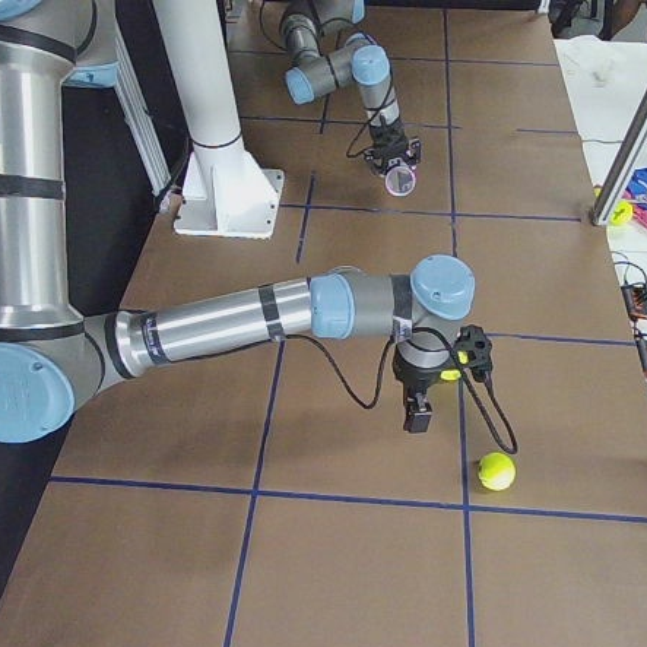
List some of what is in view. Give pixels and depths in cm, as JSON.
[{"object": "crumpled white tissue", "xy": [593, 62], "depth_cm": 210.7}]
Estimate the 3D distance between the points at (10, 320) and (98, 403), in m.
0.606
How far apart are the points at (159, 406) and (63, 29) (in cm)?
74.4
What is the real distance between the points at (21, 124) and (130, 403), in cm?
69.4
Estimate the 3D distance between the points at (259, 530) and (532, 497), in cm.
51.2
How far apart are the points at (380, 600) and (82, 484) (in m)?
0.600
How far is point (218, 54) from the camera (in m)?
1.118
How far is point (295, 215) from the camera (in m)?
1.457
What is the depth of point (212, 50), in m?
1.103
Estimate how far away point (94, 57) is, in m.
0.653
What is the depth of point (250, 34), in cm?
202.6
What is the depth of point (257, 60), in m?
1.914
